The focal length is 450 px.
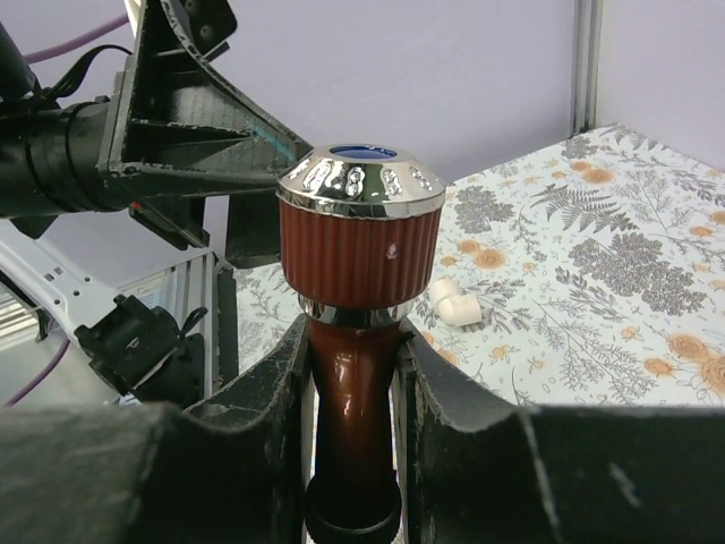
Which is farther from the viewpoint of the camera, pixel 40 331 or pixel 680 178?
pixel 40 331

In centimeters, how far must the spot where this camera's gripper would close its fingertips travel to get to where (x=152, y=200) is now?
11.3

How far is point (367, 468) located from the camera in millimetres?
99

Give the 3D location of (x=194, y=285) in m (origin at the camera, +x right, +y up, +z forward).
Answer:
(-0.275, -0.019, 0.733)

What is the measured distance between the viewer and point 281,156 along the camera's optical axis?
18.0 centimetres

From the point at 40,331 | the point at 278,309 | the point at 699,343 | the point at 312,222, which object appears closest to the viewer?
the point at 312,222

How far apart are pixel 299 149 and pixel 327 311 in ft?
0.343

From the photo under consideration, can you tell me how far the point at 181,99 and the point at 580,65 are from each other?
30.57 inches

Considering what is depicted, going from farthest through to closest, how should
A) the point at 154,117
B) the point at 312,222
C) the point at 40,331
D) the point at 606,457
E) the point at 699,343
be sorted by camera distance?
the point at 40,331 > the point at 699,343 > the point at 154,117 > the point at 312,222 > the point at 606,457

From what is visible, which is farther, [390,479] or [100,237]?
[100,237]

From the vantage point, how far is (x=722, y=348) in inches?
16.38

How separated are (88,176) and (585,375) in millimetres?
440

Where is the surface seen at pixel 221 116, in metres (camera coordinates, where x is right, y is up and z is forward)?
(-0.059, 0.067, 0.188)

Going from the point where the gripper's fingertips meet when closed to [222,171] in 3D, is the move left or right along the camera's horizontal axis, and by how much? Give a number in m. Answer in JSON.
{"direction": "left", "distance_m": 0.053}

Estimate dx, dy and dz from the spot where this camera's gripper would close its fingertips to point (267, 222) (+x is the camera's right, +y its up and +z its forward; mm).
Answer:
(-53, 48, 114)

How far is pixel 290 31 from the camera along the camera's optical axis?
0.630 m

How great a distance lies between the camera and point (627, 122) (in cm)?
74.4

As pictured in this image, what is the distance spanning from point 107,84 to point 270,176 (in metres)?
0.578

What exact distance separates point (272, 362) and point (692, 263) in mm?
562

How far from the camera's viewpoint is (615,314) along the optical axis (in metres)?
0.475

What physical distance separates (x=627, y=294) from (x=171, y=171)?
0.494 meters

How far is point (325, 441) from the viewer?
102 millimetres

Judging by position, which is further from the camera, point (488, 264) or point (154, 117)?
point (488, 264)

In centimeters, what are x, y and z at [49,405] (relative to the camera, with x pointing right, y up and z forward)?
(-42.6, -18.0, 60.0)

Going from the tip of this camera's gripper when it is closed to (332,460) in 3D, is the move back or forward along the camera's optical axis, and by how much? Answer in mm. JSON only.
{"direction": "back", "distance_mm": 49}

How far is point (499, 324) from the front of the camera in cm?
50.8

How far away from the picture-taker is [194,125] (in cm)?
18.1
